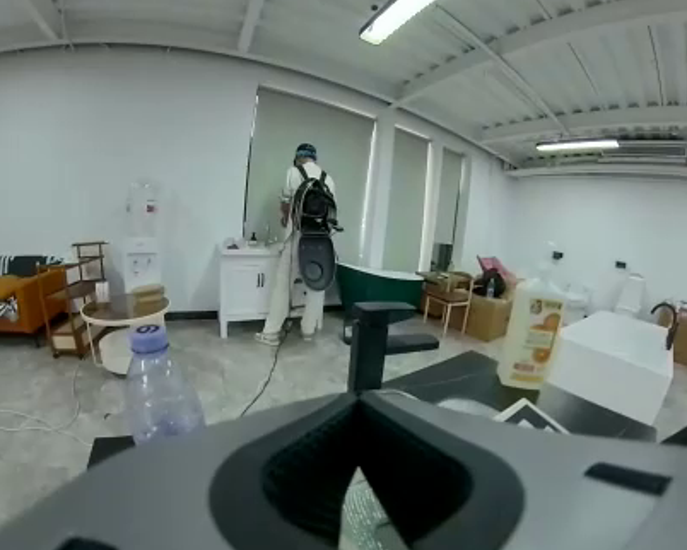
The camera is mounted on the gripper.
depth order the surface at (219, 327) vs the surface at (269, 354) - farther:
the surface at (219, 327)
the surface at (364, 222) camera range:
10.9 ft
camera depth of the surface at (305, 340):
7.6 ft
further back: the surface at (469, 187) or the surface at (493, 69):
the surface at (469, 187)
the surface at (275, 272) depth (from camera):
7.4 ft
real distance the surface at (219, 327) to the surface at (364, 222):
7.0 ft
